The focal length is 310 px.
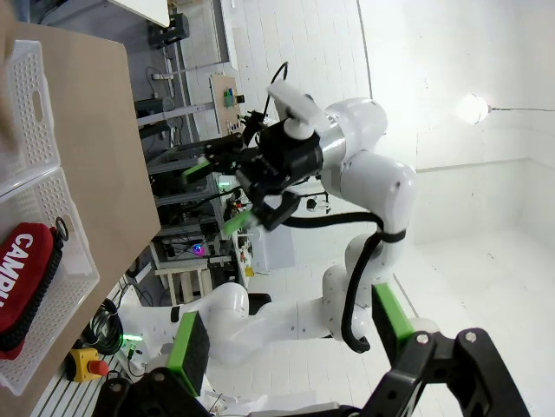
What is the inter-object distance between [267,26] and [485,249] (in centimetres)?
464.2

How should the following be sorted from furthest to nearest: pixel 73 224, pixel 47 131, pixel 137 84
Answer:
pixel 137 84 → pixel 73 224 → pixel 47 131

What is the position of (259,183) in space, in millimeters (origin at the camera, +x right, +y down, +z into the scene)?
(-23, -38, 398)

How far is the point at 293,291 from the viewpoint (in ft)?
13.048

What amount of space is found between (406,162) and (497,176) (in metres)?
1.741

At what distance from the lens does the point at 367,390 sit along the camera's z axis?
263.1 centimetres

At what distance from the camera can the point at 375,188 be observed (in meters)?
0.479

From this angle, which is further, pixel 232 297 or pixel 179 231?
pixel 179 231

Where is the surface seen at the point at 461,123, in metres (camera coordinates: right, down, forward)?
(2.746, -1.336, 4.028)

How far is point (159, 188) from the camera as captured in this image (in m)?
2.669

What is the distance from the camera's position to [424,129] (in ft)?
13.522

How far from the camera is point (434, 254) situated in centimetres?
450.6

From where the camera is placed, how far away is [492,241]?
439.2 cm

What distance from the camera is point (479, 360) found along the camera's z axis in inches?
3.18

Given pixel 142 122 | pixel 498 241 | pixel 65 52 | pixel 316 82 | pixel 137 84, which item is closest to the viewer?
pixel 65 52

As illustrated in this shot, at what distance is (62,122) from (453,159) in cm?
491.2

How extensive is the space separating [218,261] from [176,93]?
247.4 centimetres

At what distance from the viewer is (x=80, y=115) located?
1.881 ft

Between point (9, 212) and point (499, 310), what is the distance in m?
4.358

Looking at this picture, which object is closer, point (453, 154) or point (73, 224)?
point (73, 224)

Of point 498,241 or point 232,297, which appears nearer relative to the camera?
point 232,297

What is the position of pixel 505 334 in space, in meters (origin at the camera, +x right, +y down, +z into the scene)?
(2.607, 1.393, 2.753)

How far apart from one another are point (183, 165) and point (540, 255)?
5.189 m
